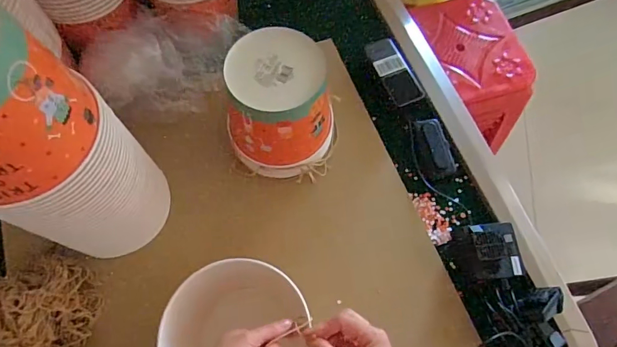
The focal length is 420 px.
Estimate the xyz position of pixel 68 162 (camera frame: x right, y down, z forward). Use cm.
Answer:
(-22.2, -1.1, 38.9)

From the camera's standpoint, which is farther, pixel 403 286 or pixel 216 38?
pixel 216 38

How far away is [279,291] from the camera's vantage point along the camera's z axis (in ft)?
1.941

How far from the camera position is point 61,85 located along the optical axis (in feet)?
1.207

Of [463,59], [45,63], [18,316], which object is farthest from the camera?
[463,59]

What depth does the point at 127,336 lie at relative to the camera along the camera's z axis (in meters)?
0.583

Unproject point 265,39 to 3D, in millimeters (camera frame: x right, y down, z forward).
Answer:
(-56, -175, 549)

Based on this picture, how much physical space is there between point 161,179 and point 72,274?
0.172 meters

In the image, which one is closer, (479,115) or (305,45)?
(305,45)

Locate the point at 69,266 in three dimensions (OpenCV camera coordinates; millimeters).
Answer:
(-326, 128, 574)

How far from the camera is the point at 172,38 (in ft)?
2.247

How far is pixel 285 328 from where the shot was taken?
17.66 inches

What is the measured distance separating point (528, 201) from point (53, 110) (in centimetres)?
155.3

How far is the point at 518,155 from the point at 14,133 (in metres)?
1.577

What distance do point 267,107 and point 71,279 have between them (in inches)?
13.98

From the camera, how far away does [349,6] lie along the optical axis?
30.11 inches

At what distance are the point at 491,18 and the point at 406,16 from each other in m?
0.340

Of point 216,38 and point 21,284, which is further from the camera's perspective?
point 216,38

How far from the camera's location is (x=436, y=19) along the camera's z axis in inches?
39.95

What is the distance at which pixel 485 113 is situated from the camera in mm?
1037

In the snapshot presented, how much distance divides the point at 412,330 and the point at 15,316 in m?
0.509

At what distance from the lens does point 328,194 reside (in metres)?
0.651

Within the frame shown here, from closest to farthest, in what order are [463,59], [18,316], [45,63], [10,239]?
[45,63]
[18,316]
[10,239]
[463,59]
